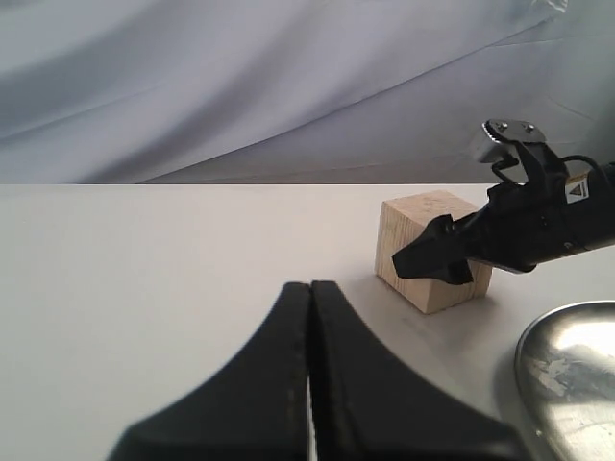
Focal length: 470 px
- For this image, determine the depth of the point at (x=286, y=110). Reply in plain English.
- The camera sees the point at (x=286, y=110) at a depth of 90.2 centimetres.
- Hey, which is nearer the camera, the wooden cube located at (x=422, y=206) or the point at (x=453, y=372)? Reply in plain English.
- Between the wooden cube located at (x=422, y=206) and the point at (x=453, y=372), the one closer to the camera is the point at (x=453, y=372).
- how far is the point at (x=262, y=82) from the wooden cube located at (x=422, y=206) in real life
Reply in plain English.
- The Euclidean distance from the wooden cube located at (x=422, y=206) to the point at (x=262, y=82) measures 51.8 centimetres.
